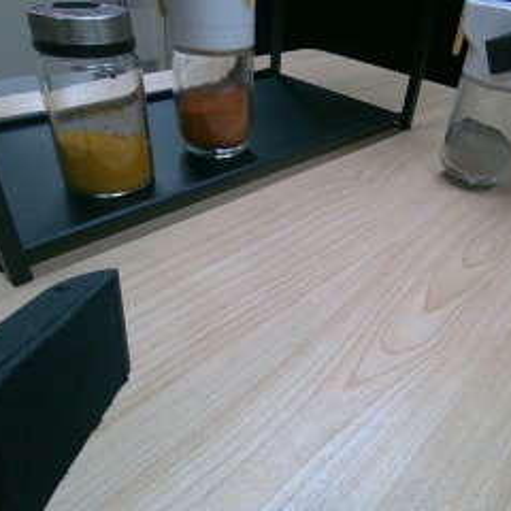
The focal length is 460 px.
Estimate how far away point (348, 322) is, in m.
0.264
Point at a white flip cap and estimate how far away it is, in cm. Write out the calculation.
Location: (211, 24)
Opposite edges: (169, 25), (254, 25)
Size in the image = 254 - 169 = 85 px
Real size ~ 6.3 cm
Distance from the camera = focal length * real size / size in the image = 460 * 6.3 / 85 = 34.1 cm
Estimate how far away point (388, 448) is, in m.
0.200
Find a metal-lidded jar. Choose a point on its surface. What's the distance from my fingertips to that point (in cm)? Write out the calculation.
Where the fingertips would meet: at (339, 287), depth ~ 11.4 cm
Metal-lidded jar: at (88, 64), depth ~ 27.7 cm
Ahead = object depth - fingertip depth = 27.7 - 11.4 = 16.3 cm
Right of the fingertips ~ -13.8 cm
Down from the fingertips ~ -12.3 cm
Distance = sqrt(ahead**2 + right**2 + down**2) = sqrt(16.3**2 + (-13.8)**2 + (-12.3)**2) = 24.6 cm
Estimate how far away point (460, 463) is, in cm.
19.7
